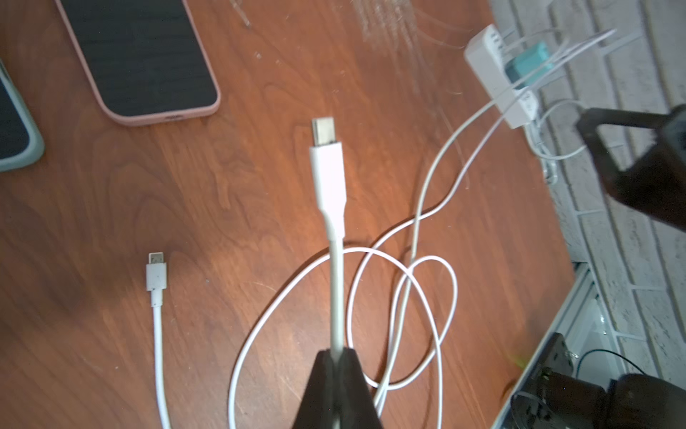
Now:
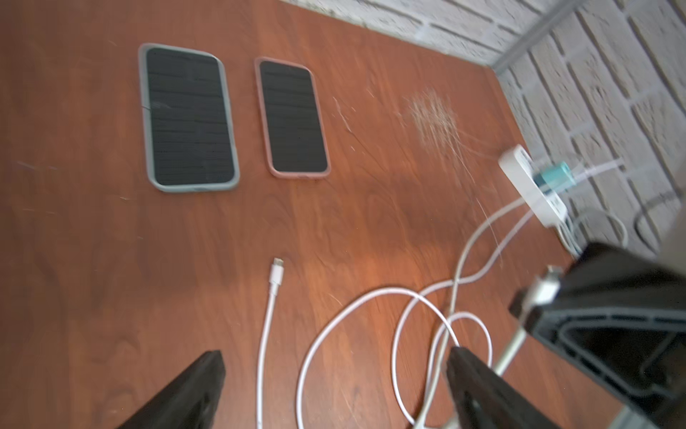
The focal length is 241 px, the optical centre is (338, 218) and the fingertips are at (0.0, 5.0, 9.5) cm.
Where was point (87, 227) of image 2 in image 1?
out of view
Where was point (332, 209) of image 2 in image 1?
[239, 161]
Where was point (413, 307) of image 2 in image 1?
[368, 265]
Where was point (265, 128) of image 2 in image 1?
[72, 37]
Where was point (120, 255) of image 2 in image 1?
out of view
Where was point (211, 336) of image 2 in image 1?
[72, 400]
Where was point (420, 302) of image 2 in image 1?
[376, 256]
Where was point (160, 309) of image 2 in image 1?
out of view
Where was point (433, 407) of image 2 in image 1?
[398, 361]
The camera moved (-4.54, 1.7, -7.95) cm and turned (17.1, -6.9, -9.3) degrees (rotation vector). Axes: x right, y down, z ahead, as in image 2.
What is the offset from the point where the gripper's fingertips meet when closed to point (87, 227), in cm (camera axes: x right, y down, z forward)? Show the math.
Same point in image 1: out of view, so can't triangulate
Estimated depth ≈ 18.9 cm
Right of the camera ≈ -19.9 cm
Down from the camera ≈ 0.7 cm
From the fingertips = (right, down, depth) − fingertips = (-19.9, 0.7, 18.9) − (0.0, 5.0, 9.5) = (-19.9, -4.3, 9.4) cm
Would the fingertips close on that exact spot? no
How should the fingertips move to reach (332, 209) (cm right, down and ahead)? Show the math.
Same point in image 1: (239, 161)
Lens distortion: small
Without the rotation = (239, 161) rotated by (-17.1, 6.9, 9.3) degrees = (278, 223)
Shift in x = 278 − 332 = -54 px
Pixels from centre = 278 − 338 = -60 px
Depth = (focal length × move right − pixels from centre × move ahead) / shift = (241 × (-4.54) − (-60) × (-7.95)) / (-54) = (-1094.14 − 477) / (-54) = -1571.14 / (-54) = 29.1 cm
Right of the camera = (x − centre x) × depth / focal length = (332 − 338) × 29.1 / 241 = -0.7 cm
Down from the camera = (y − centre y) × depth / focal length = (209 − 218) × 29.1 / 241 = -1.1 cm
From the fingertips = (right, down, depth) − fingertips = (-0.7, -1.1, 29.1) − (0.0, 5.0, 9.5) = (-0.7, -6.1, 19.6) cm
Would the fingertips close on that exact spot? no
